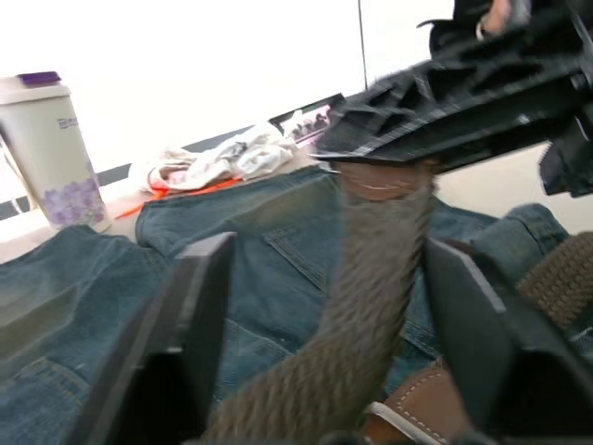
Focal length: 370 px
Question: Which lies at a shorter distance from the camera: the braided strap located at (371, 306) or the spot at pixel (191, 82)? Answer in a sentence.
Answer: The braided strap located at (371, 306) is closer to the camera.

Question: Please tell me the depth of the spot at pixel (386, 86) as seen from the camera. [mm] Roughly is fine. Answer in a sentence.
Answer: Its depth is about 110 mm.

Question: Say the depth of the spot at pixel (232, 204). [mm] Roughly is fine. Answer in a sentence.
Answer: I'd say 447 mm.

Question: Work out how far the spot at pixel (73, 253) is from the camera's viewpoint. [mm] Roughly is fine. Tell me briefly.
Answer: 355 mm.

